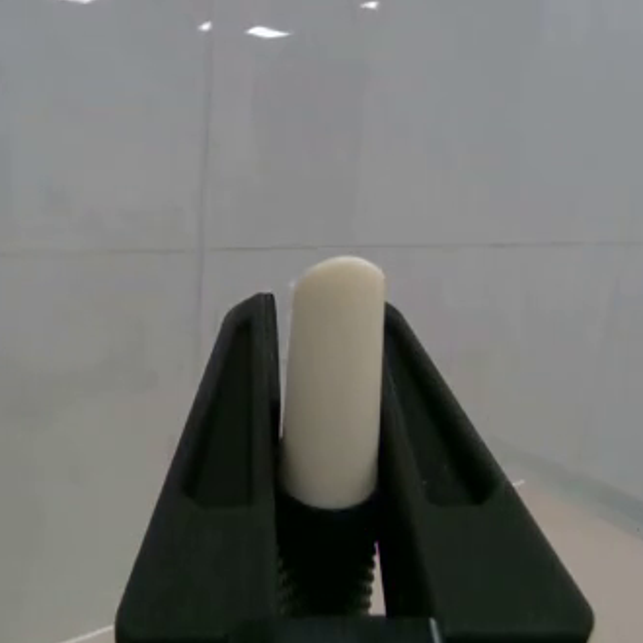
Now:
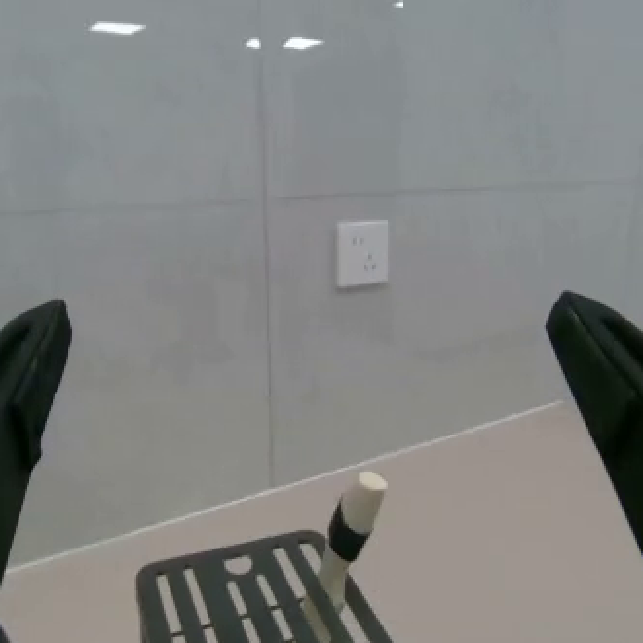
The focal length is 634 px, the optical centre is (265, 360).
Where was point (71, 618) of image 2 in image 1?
out of view
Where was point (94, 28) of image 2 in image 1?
out of view
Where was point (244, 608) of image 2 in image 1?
out of view
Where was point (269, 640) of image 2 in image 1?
out of view
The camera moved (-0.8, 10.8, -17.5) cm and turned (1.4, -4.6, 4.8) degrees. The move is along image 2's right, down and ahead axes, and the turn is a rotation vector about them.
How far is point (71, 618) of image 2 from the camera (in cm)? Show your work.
Match in image 1: out of view, so can't triangulate
Estimated depth ≈ 61.9 cm
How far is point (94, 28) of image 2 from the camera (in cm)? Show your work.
Match in image 1: out of view, so can't triangulate
Estimated depth ≈ 59.7 cm
